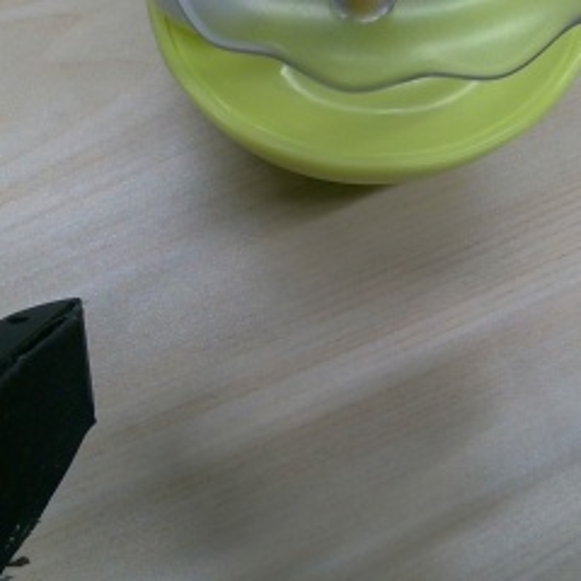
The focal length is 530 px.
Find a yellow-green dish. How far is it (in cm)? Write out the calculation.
Position in the image: (388, 136)
Opposite edges: (186, 91), (552, 105)
Span in the image = sqrt((552 - 186)^2 + (105 - 91)^2) = 366 px
Real span: about 6.6 cm
Distance from the camera = focal length * real span / span in the image = 530 * 6.6 / 366 = 9.6 cm
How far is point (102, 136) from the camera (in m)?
0.134
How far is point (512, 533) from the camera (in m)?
0.117
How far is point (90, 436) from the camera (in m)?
0.118
